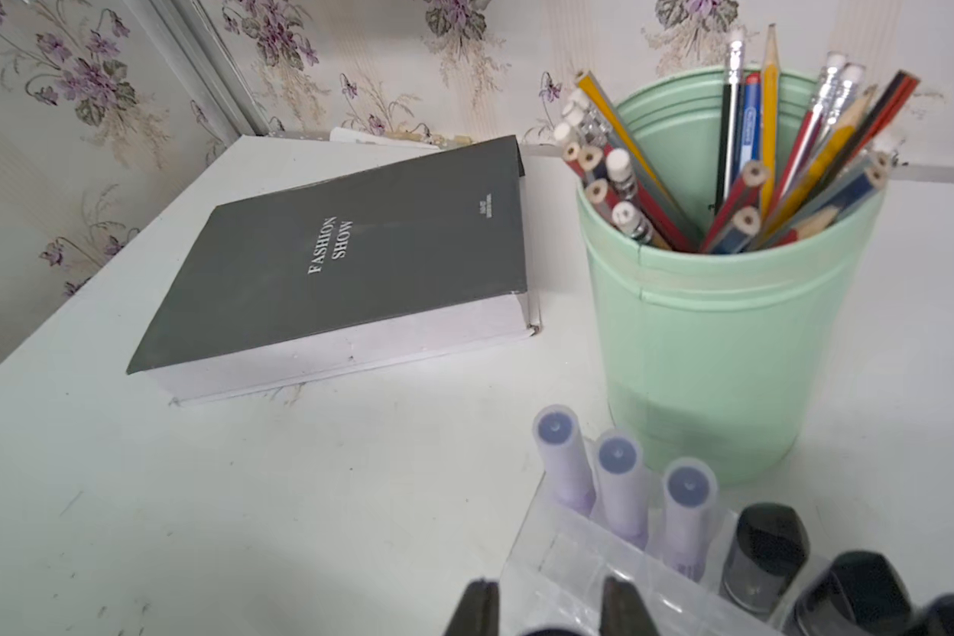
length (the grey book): 26.5 cm
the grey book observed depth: 34.9 cm
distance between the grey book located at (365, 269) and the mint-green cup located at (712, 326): 25.5 cm
